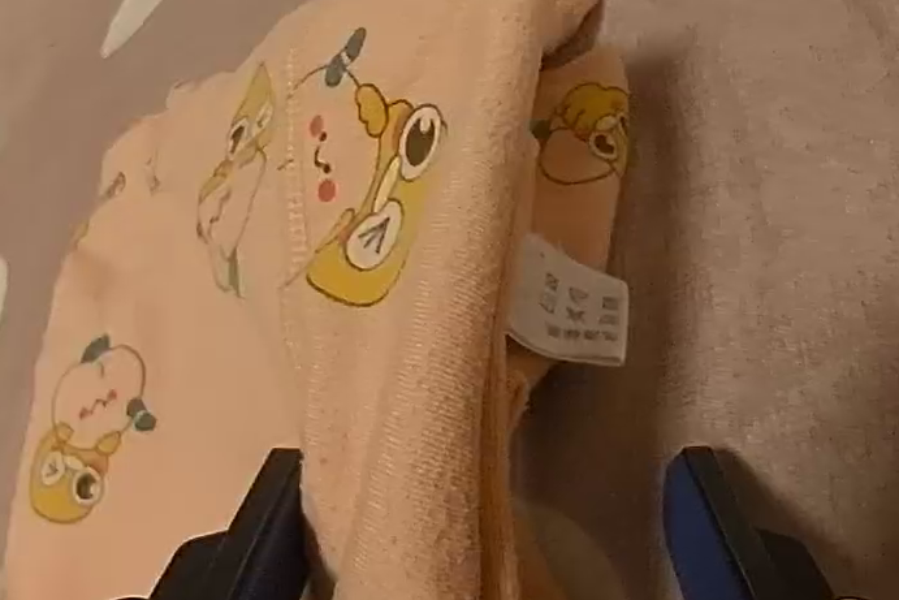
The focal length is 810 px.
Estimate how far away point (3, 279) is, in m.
0.338
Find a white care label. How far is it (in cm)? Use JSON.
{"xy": [574, 311], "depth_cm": 12.0}
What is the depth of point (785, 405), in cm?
11.5
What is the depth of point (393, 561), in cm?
8.8
